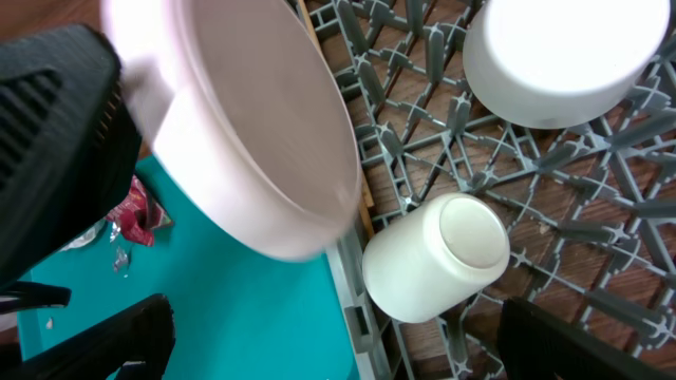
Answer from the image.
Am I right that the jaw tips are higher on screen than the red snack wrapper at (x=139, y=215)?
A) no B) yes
A

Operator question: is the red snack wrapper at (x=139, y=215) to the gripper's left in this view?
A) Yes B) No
A

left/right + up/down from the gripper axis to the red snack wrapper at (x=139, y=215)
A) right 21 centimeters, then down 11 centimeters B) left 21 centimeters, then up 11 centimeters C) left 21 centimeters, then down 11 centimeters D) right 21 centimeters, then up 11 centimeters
C

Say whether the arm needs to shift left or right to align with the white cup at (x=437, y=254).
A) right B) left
A

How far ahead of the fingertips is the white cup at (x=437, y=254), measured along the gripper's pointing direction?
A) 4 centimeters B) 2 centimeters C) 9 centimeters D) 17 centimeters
C

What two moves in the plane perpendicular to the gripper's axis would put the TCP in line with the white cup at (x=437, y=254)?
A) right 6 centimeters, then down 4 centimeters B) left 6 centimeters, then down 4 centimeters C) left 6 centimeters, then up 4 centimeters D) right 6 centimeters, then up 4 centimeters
A

